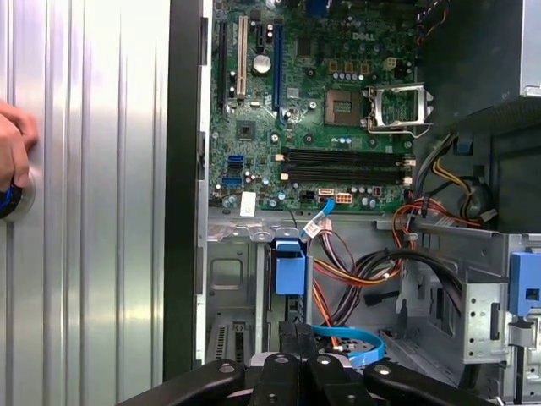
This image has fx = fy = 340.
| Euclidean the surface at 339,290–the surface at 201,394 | 32 centimetres |
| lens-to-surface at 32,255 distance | 37 centimetres |
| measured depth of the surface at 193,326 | 22 centimetres |
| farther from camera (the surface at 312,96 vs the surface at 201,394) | the surface at 312,96 |
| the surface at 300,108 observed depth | 38 centimetres |
